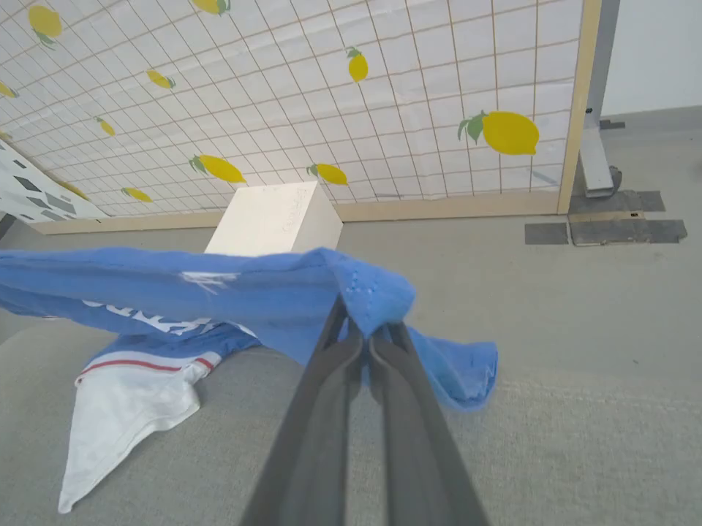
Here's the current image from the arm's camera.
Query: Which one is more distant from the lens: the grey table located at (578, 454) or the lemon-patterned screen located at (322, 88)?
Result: the lemon-patterned screen
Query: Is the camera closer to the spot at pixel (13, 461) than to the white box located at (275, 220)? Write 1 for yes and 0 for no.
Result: 1
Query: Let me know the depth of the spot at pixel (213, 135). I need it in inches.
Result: 28.5 in
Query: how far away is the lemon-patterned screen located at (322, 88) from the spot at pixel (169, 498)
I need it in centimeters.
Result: 55.9 cm
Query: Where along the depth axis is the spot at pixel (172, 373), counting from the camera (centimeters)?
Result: 31.5 cm
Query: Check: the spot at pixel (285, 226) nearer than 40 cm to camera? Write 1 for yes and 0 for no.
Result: 0
